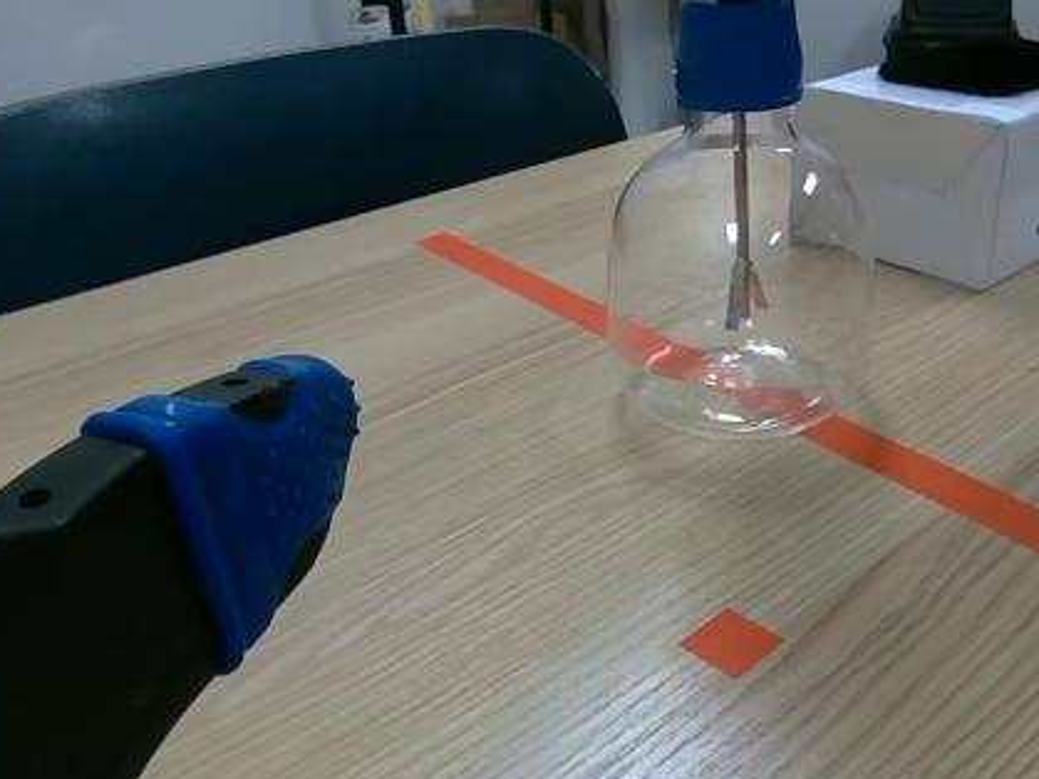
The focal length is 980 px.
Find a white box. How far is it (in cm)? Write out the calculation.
Location: (953, 172)
Opposite edges: (979, 97), (989, 285)
Size in pixels = √((989 - 979)² + (285 - 97)²) = 188 px
True size ≈ 8.1 cm
Distance = focal length × true size / size in pixels = 980 × 8.1 / 188 = 42.2 cm
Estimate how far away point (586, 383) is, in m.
0.377
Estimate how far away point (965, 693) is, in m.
0.237
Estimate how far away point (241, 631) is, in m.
0.092
